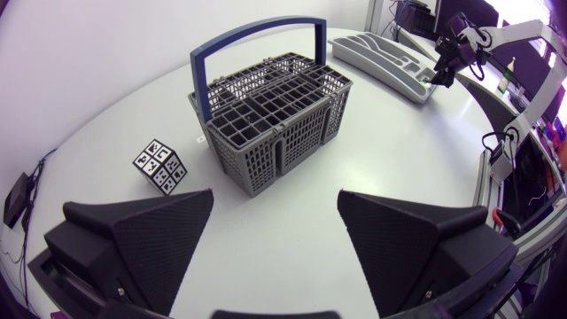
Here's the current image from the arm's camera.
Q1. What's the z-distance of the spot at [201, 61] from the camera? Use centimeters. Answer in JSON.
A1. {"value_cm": 18.4}

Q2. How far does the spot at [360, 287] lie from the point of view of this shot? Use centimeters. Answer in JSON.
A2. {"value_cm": 20.2}

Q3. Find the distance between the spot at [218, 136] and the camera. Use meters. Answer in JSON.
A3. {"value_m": 0.223}

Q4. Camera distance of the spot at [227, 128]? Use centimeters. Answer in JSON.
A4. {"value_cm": 22.8}

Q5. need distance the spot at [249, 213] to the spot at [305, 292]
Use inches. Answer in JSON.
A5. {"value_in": 5.6}

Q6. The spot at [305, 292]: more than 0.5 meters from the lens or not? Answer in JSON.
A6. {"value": false}

